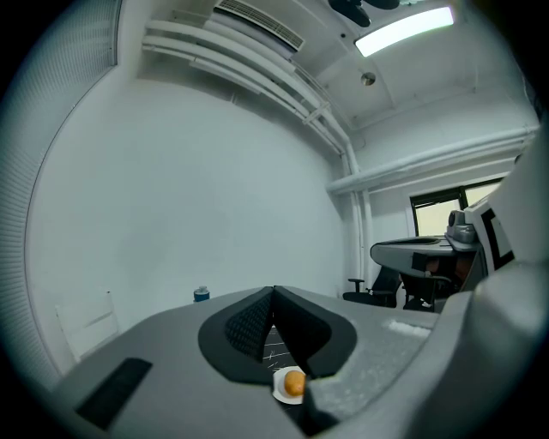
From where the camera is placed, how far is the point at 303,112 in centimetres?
131.4

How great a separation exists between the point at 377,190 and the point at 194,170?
237.2cm

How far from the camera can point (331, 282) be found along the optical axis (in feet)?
5.449

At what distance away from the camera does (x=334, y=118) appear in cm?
136.0

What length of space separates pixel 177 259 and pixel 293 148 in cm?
171.8

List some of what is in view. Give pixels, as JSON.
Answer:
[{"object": "plate", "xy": [280, 393]}]

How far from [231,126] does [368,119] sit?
2284 mm

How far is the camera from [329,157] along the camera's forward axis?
2.233 metres

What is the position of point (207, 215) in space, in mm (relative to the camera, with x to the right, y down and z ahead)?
(-456, -27, 842)

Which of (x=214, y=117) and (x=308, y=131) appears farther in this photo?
(x=308, y=131)

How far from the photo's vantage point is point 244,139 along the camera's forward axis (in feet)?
3.706

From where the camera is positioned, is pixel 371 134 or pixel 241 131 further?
pixel 371 134

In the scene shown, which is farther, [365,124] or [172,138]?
[365,124]

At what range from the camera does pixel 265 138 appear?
1295mm

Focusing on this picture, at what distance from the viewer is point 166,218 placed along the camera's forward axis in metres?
0.675

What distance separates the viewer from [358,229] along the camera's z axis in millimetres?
1748

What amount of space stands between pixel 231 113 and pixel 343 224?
2.265 metres

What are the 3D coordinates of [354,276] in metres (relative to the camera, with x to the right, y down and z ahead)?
(1.260, 0.883, 1.722)
